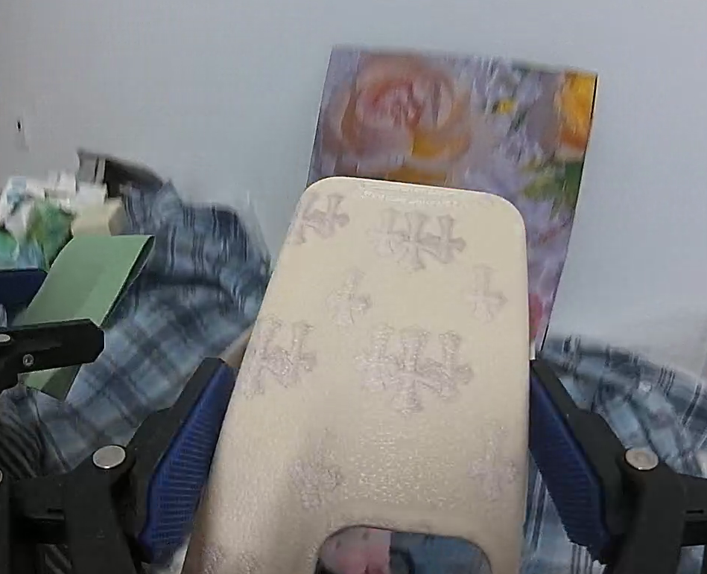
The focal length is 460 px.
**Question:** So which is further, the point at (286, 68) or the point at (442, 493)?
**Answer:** the point at (286, 68)

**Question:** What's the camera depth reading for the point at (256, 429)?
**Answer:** ~10 centimeters

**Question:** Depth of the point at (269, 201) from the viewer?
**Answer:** ~60 centimeters

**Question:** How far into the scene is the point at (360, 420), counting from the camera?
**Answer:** ~10 centimeters

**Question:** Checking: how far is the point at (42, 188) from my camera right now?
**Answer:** ~54 centimeters

